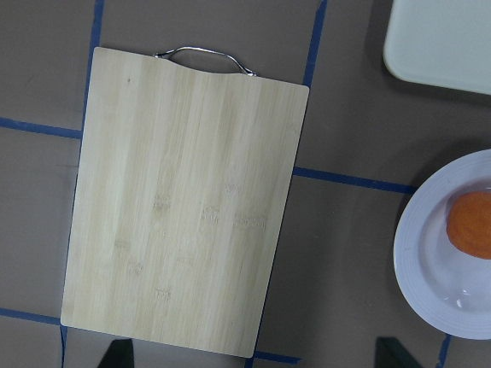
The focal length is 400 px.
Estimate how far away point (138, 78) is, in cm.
43.9
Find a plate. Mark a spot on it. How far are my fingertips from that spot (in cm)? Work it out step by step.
Where the fingertips would meet: at (250, 348), depth ≈ 16.0 cm
Plate: at (444, 282), depth ≈ 47.4 cm
Ahead = object depth - fingertip depth = 47.4 - 16.0 = 31.4 cm
Right of the fingertips ≈ 25.6 cm
Down from the fingertips ≈ 3.3 cm
Distance = √(ahead² + right² + down²) = √(31.4² + 25.6² + 3.3²) = 40.6 cm
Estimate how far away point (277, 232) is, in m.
0.468
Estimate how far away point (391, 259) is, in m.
0.483
